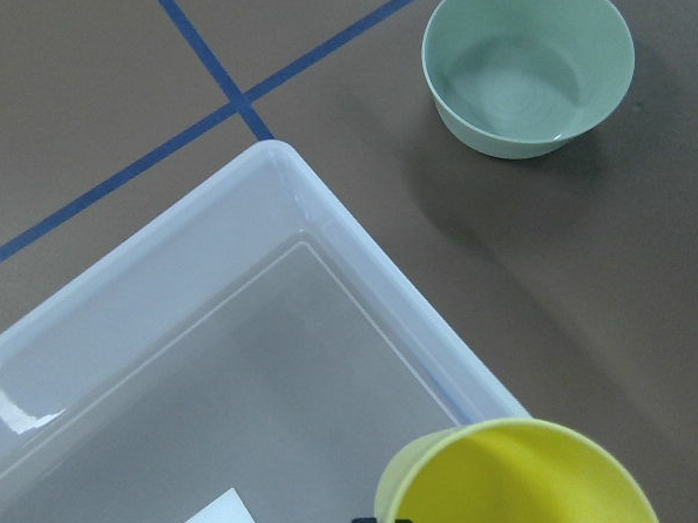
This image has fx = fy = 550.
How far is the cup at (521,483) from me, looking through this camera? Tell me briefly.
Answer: Measured from the camera, the cup at (521,483) is 214 mm away.
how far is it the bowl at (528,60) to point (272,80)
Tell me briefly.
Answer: From the bowl at (528,60) to point (272,80) it is 170 mm.
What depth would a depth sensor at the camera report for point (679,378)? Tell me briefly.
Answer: The distance from the camera to point (679,378) is 302 mm.
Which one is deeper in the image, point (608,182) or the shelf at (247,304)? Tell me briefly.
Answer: No shelf in view, so I can't say.
